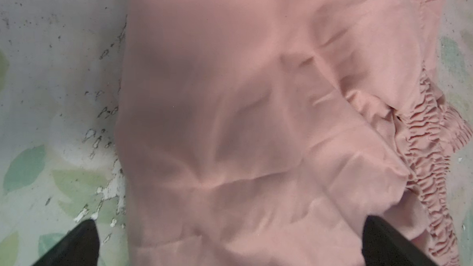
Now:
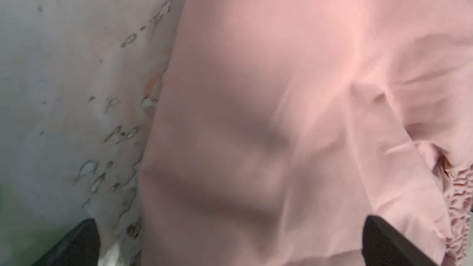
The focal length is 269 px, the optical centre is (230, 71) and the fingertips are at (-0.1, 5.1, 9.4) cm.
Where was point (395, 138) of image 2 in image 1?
[320, 91]
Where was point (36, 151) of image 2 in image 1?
[59, 125]
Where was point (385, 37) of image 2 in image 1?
[293, 14]
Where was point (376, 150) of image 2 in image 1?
[306, 103]
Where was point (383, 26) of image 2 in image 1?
[287, 6]
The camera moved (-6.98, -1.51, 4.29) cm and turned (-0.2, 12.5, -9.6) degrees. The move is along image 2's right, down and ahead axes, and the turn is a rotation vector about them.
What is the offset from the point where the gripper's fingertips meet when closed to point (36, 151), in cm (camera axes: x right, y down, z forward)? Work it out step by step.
In image 1: (59, 125)
Lens distortion: small
Corrected for the turn = (59, 125) rotated by (0.2, -12.5, 9.6) degrees = (-47, 94)
Parallax in x = -47 − 36 = -83 px
Pixels from centre = -47 − 230 = -277 px
Depth = (focal length × move right − pixels from centre × move ahead) ÷ parallax = (269 × (-6.98) − (-277) × 4.29) ÷ (-83) = (-1877.62 − (-1188.33)) ÷ (-83) = -689.29 ÷ (-83) = 8.3 cm
Right of the camera ≈ -6.0 cm
Down from the camera ≈ 2.3 cm
Offset = (right, down, depth) − fingertips = (-6.0, 2.3, 8.3) − (-0.1, 5.1, 9.4) = (-5.9, -2.8, -1.1) cm
Between the fingers? no
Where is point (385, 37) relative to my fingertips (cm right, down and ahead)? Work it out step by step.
In image 1: (293, 14)
Lens distortion: small
Corrected for the turn = (293, 14) rotated by (0.2, -12.5, 9.6) degrees = (242, 21)
Parallax in x = 242 − 385 = -143 px
Pixels from centre = 242 − 230 = 12 px
Depth = (focal length × move right − pixels from centre × move ahead) ÷ parallax = (269 × (-6.98) − 12 × 4.29) ÷ (-143) = (-1877.62 − 51.48) ÷ (-143) = -1929.1 ÷ (-143) = 13.5 cm
Right of the camera = (x − centre x) × depth ÷ focal length = (385 − 230) × 13.5 ÷ 269 = 7.8 cm
Down from the camera = (y − centre y) × depth ÷ focal length = (37 − 71) × 13.5 ÷ 269 = -1.7 cm
Offset = (right, down, depth) − fingertips = (7.8, -1.7, 13.5) − (-0.1, 5.1, 9.4) = (7.9, -6.8, 4.1) cm
Between the fingers? no
